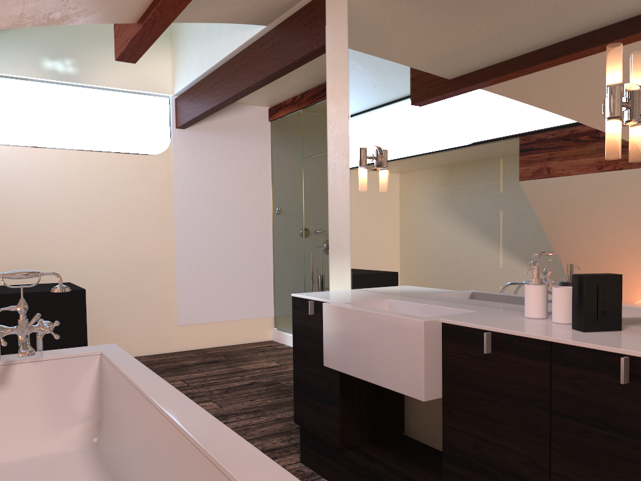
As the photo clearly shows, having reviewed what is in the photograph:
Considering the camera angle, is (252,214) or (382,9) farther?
(252,214)

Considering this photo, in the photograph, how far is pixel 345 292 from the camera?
2733 millimetres

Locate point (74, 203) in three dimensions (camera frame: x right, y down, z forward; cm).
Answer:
(-220, -53, 495)

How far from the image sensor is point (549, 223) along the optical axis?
1894 millimetres

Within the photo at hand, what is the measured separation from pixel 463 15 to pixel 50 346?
3.37m

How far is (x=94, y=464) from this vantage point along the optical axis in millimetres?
2081

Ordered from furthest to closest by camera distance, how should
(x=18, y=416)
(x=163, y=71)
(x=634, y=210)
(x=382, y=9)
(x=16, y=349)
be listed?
(x=163, y=71)
(x=16, y=349)
(x=382, y=9)
(x=18, y=416)
(x=634, y=210)

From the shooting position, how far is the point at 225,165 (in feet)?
18.7

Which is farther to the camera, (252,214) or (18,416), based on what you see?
(252,214)

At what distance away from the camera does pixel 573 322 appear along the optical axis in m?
1.60

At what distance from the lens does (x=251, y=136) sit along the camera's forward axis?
586 cm

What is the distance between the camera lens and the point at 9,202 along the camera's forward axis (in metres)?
4.69

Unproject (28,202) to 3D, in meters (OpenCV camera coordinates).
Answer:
(-2.51, -0.52, 4.76)

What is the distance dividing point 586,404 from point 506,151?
99 cm

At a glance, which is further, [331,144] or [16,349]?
[16,349]

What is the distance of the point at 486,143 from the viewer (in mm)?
2121

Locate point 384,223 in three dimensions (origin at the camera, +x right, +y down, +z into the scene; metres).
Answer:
(0.30, -0.19, 2.66)

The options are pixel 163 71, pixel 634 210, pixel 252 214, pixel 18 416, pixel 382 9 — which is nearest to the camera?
pixel 634 210

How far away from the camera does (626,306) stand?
5.51 feet

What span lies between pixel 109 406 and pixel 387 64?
194cm

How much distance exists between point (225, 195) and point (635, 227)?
178 inches

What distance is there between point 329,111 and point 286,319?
312 cm

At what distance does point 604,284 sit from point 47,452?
209 cm
